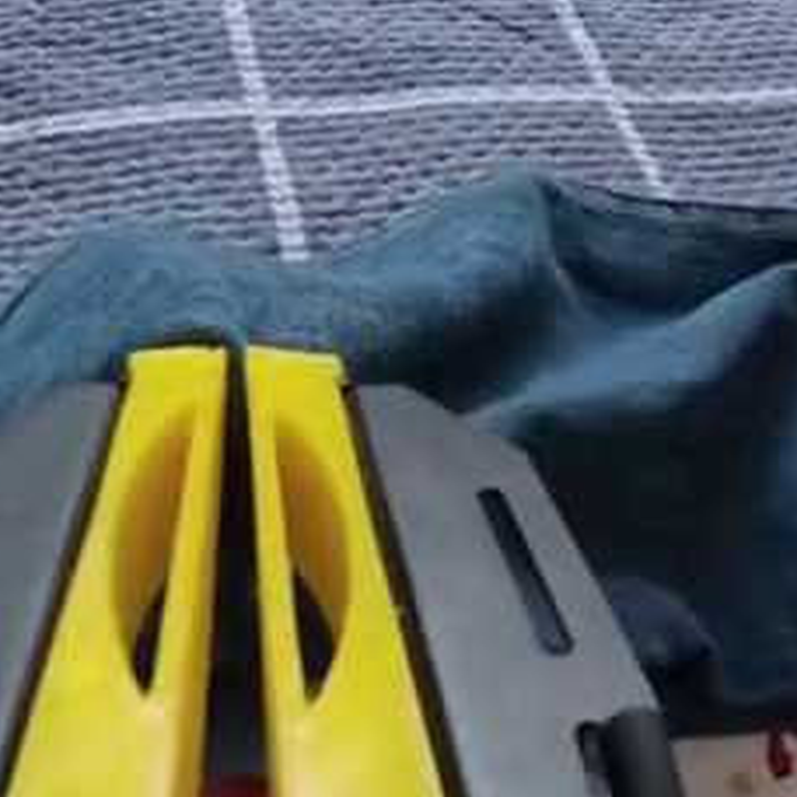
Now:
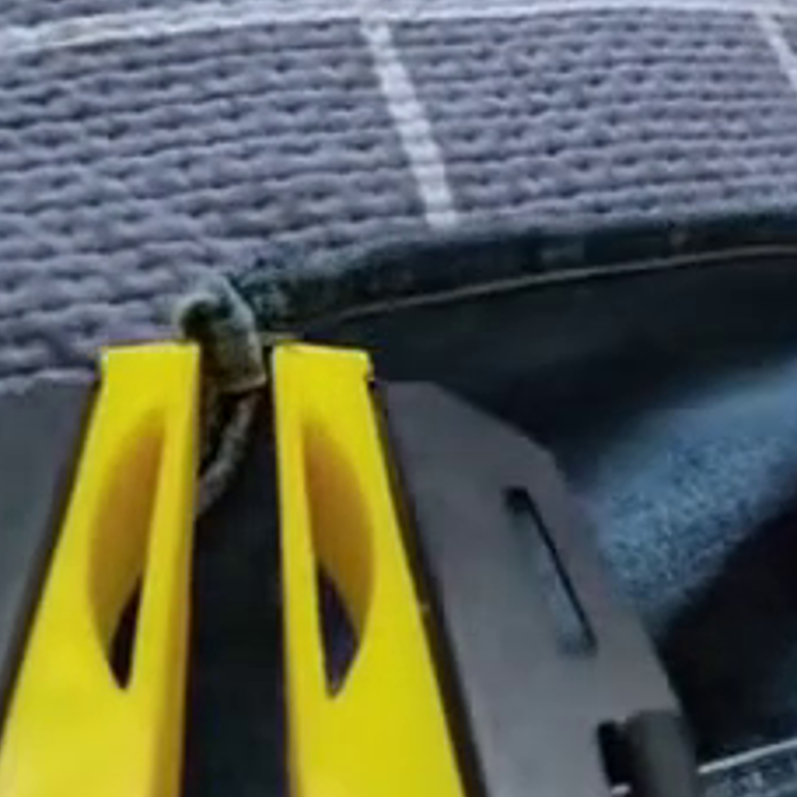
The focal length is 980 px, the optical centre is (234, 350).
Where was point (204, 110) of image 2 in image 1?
[124, 181]
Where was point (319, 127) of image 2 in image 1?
[208, 192]
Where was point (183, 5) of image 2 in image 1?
[120, 107]
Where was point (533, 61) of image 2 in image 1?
[391, 144]
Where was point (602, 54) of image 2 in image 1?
[452, 137]
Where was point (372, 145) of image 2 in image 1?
[247, 204]
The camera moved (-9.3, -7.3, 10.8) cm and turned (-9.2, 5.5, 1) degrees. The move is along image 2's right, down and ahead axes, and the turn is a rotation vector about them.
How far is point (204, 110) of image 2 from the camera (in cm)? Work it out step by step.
Match in image 1: (124, 181)
Lens distortion: small
Without the rotation = (124, 181) rotated by (9.2, -5.5, -1) degrees = (16, 11)
Shift in x = 16 - 204 = -188 px
Pixels from centre = 16 - 234 = -218 px
Depth = (focal length · move right - pixels from centre · move ahead) / shift = (980 · (-9.3) - (-218) · 10.8) / (-188) = (-9114 - (-2354.4)) / (-188) = -6759.6 / (-188) = 36.0 cm
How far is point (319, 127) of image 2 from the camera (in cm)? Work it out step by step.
Match in image 1: (208, 192)
Lens distortion: small
Without the rotation = (208, 192) rotated by (9.2, -5.5, -1) degrees = (106, 24)
Shift in x = 106 - 319 = -213 px
Pixels from centre = 106 - 234 = -128 px
Depth = (focal length · move right - pixels from centre · move ahead) / shift = (980 · (-9.3) - (-128) · 10.8) / (-213) = (-9114 - (-1382.4)) / (-213) = -7731.6 / (-213) = 36.3 cm
